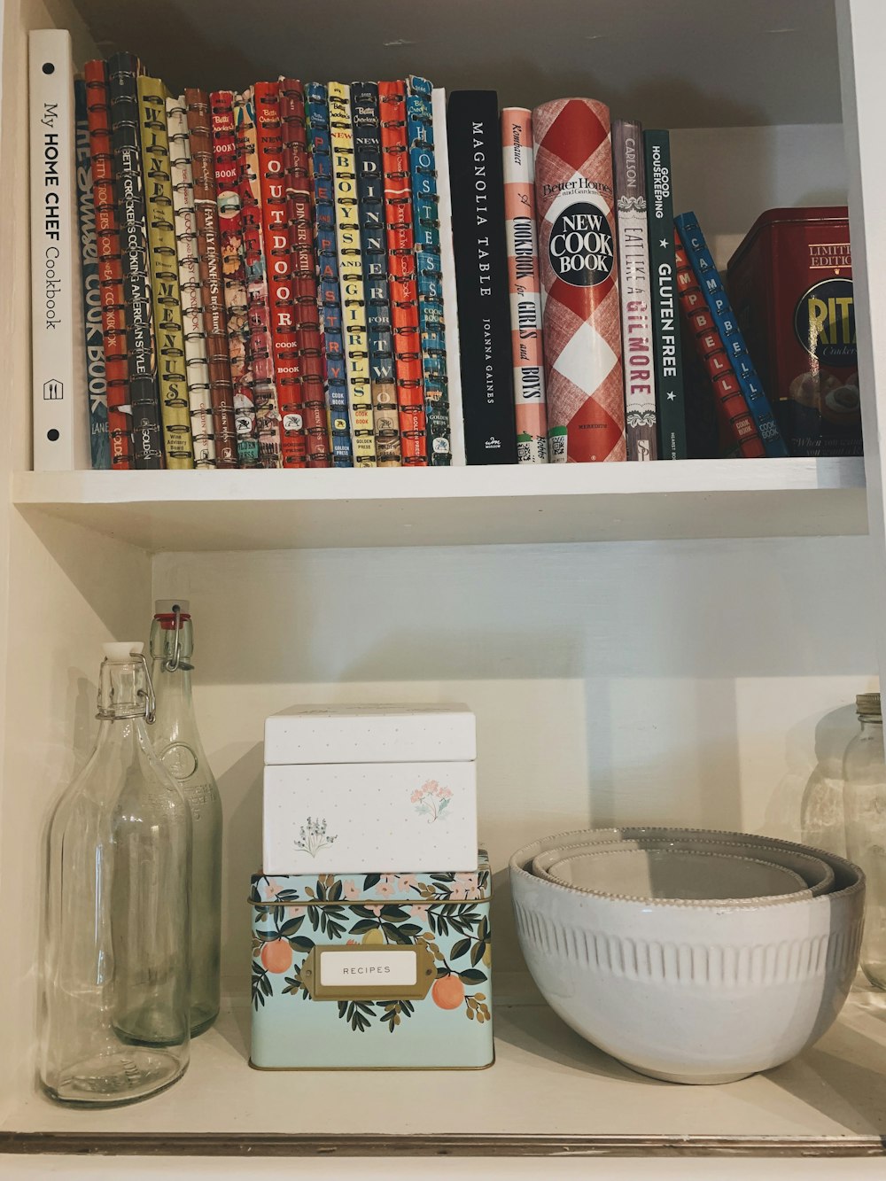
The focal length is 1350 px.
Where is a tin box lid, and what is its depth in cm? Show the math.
Position in the image: (375, 887)
Edges: (250, 892), (491, 885)
Span in the image = sqrt((491 - 250)**2 + (892 - 885)**2) = 241 px
Real span ~ 16.4 cm
Depth = focal length * real span / span in the image = 1350 * 16.4 / 241 = 91.9 cm
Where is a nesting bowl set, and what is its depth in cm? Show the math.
Position in the image: (690, 945)
Edges: (516, 920), (857, 967)
Span in the image = sqrt((857 - 516)**2 + (967 - 920)**2) = 344 px
Real span ~ 21.9 cm
Depth = focal length * real span / span in the image = 1350 * 21.9 / 344 = 85.9 cm
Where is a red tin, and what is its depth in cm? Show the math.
Position in the image: (801, 323)
Edges: (785, 210), (822, 454)
Span in the image = sqrt((822 - 785)**2 + (454 - 210)**2) = 247 px
Real span ~ 17.5 cm
Depth = focal length * real span / span in the image = 1350 * 17.5 / 247 = 95.6 cm
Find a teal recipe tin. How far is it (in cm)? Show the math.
Position in the image: (372, 970)
Edges: (252, 979), (491, 963)
Span in the image = sqrt((491 - 252)**2 + (979 - 963)**2) = 240 px
Real span ~ 16.3 cm
Depth = focal length * real span / span in the image = 1350 * 16.3 / 240 = 91.7 cm
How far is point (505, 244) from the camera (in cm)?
93.4
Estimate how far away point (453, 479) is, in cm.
88.0
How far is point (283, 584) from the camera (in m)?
1.132
